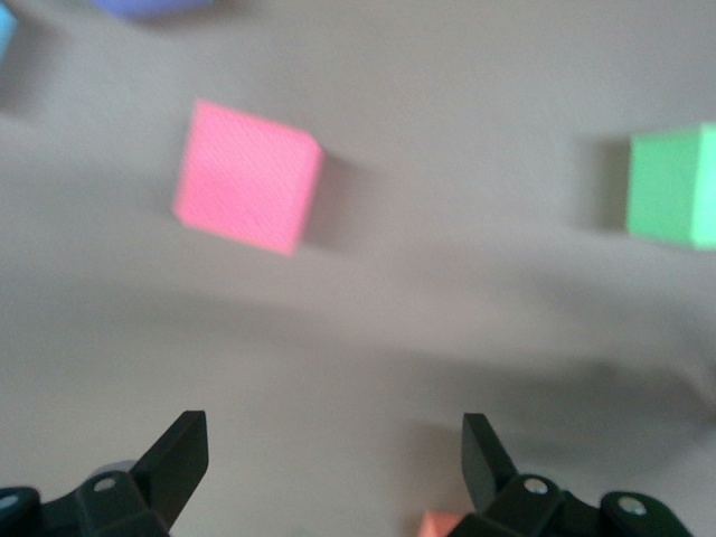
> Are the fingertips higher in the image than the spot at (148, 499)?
Yes.
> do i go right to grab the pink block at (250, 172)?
No.
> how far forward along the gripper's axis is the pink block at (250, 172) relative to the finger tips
2.6 in.
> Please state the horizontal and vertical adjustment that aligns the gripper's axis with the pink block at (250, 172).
1.8 in to the left; 4.2 in up.
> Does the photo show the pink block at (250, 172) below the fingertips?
No.
